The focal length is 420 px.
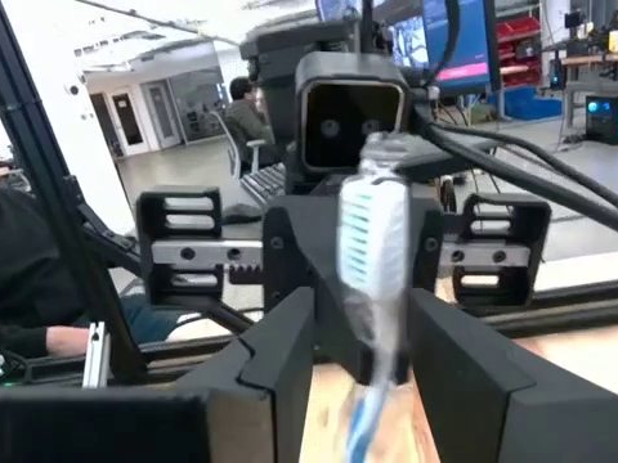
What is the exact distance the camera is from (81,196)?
500 millimetres

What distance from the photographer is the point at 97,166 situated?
3.844 meters

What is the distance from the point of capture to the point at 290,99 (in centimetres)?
24.1

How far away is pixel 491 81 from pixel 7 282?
42.47 inches

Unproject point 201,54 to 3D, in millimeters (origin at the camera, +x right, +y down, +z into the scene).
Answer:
(-1202, -1983, 4704)

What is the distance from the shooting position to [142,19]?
4.509 metres

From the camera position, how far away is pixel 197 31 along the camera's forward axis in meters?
4.628

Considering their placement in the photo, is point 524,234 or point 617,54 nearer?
point 524,234

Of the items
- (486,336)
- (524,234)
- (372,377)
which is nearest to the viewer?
(486,336)

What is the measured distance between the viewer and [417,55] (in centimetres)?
86.8

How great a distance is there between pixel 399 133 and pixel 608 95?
16.276ft

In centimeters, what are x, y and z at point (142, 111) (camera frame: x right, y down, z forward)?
(-189.3, -136.8, 478.7)

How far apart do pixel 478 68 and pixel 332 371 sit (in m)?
0.583

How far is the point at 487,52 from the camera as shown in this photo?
715mm

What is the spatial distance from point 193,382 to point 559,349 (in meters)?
0.538

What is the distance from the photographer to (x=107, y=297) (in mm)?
537

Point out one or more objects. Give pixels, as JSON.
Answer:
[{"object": "plastic-wrapped toothbrush", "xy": [375, 251]}]

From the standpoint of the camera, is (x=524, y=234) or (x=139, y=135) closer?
(x=524, y=234)
